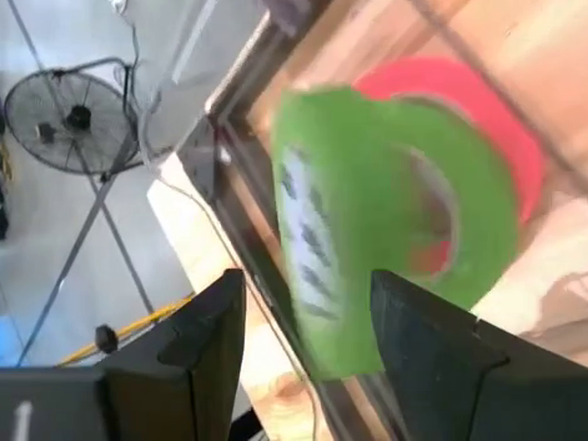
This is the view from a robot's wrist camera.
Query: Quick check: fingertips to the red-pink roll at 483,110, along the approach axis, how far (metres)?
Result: I'd say 0.106 metres.
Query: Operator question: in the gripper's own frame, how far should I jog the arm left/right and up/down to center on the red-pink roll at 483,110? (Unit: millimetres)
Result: You'd move 92 millimetres right and 39 millimetres up.
